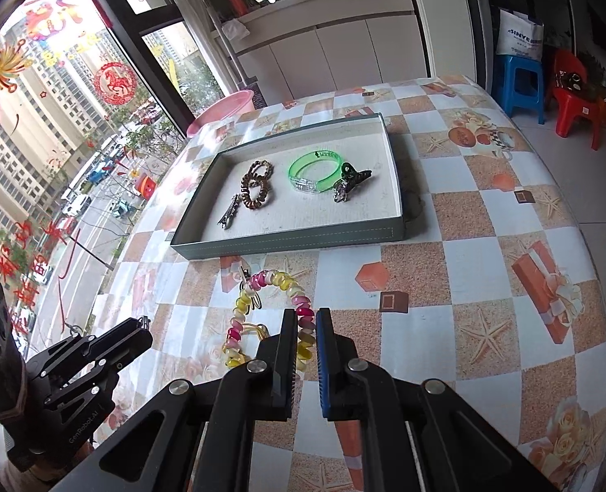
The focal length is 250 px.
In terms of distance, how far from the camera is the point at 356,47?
1.08m

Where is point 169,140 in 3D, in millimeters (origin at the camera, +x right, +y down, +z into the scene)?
(-724, -582, 1155)

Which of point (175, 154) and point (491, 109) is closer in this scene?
point (491, 109)

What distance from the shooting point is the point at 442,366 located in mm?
161

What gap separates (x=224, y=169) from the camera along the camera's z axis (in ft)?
1.42

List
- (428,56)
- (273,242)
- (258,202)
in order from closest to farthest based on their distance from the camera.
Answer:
(273,242) → (258,202) → (428,56)

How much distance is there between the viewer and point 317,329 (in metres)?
0.10

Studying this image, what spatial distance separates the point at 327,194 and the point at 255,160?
0.18m

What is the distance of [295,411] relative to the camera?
180 mm

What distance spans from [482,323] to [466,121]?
0.31 m

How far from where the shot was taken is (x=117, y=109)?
0.78 meters

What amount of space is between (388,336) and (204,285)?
22.2 cm

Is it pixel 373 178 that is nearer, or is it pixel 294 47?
pixel 373 178

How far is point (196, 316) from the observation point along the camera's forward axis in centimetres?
27.3

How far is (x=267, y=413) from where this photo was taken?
0.06m

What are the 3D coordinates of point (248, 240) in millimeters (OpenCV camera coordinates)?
(-59, -6, 270)

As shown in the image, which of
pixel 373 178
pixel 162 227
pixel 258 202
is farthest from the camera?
pixel 162 227

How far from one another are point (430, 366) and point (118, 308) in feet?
1.43

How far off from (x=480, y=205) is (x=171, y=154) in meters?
1.39

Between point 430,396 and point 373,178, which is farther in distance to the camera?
point 373,178

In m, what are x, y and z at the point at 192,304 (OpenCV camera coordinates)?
(-0.138, 0.071, 0.287)

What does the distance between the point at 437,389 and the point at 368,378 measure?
2.3 centimetres

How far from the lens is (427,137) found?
31.3cm
